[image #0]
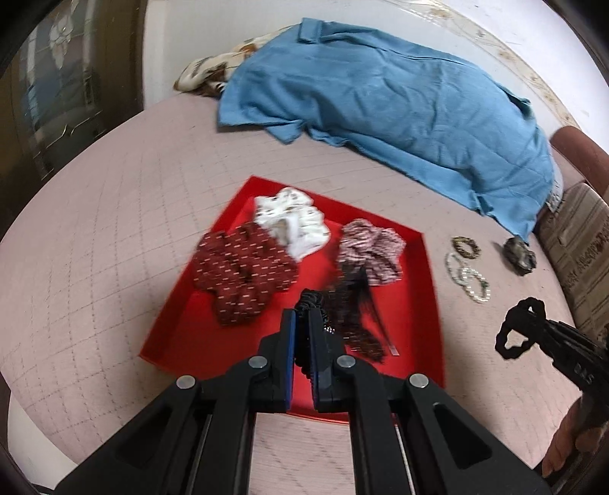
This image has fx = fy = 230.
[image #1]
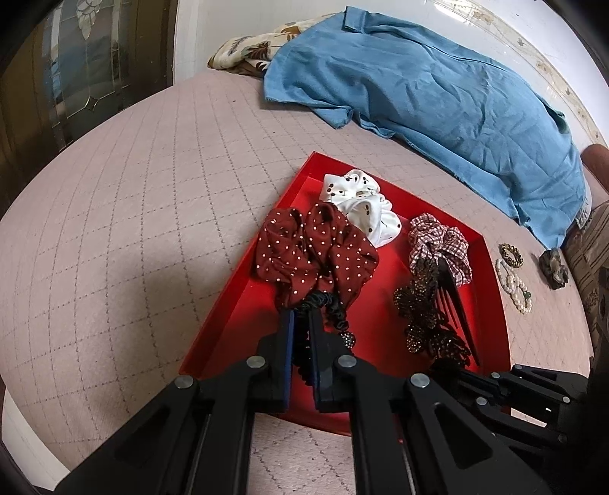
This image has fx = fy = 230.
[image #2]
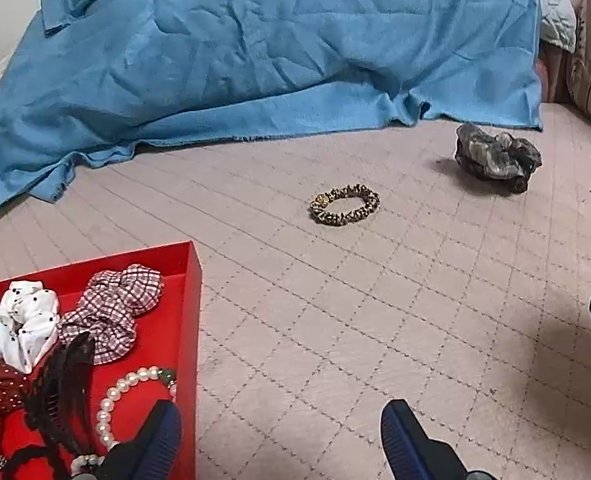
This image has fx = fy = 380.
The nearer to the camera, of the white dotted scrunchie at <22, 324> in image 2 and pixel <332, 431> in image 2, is pixel <332, 431> in image 2.
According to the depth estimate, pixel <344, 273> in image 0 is twenty-one centimetres from the camera.
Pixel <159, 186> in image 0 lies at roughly twenty-eight centimetres from the camera.
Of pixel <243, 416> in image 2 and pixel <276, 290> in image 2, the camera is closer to pixel <243, 416> in image 2.
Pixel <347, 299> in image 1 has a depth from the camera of fifteen centimetres.
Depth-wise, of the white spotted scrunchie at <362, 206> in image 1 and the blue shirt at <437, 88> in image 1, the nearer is the white spotted scrunchie.
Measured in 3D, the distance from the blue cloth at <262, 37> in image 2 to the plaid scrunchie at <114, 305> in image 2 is forty-one centimetres.
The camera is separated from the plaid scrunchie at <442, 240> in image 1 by twenty centimetres.
